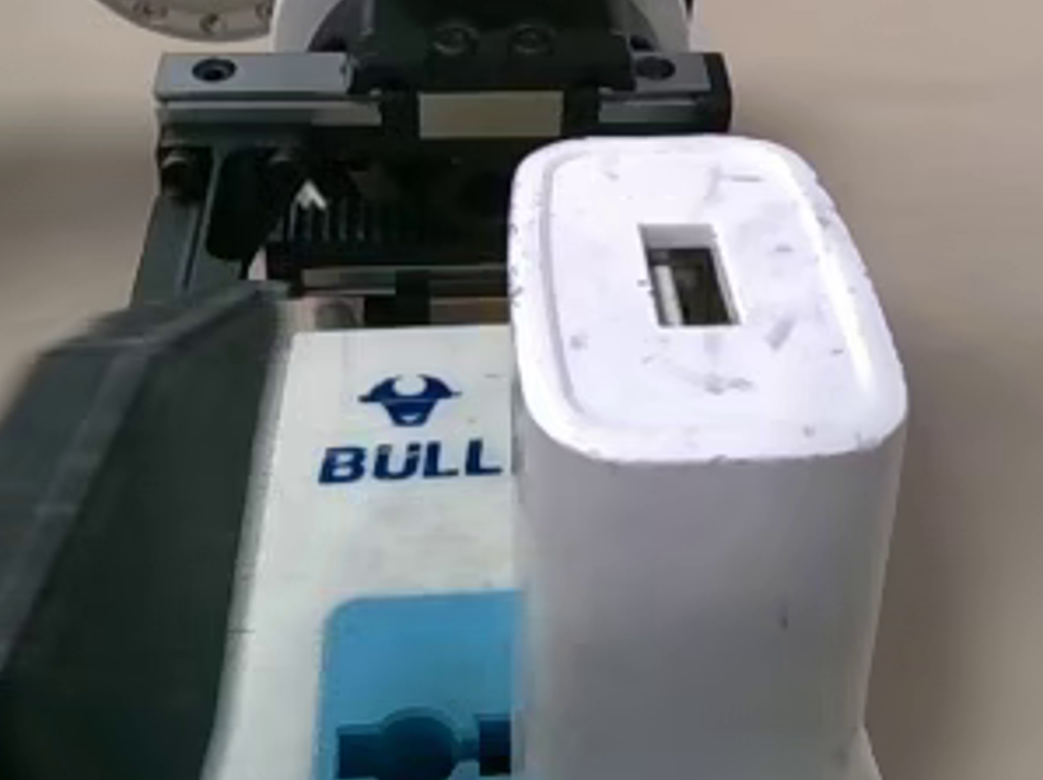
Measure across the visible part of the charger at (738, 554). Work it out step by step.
Real size ≈ 2.4 cm
Edge pixels: (520, 558), (888, 552)
Size in pixels = √((888 − 520)² + (558 − 552)²) = 368 px
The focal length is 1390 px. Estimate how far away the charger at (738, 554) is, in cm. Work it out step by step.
Distance = focal length × real size / size in pixels = 1390 × 2.4 / 368 = 9.1 cm
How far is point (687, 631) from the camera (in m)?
0.092
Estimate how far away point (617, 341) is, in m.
0.097
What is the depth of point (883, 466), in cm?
8.6
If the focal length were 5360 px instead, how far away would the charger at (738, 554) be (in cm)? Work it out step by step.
Distance = focal length × real size / size in pixels = 5360 × 2.4 / 368 = 35.0 cm
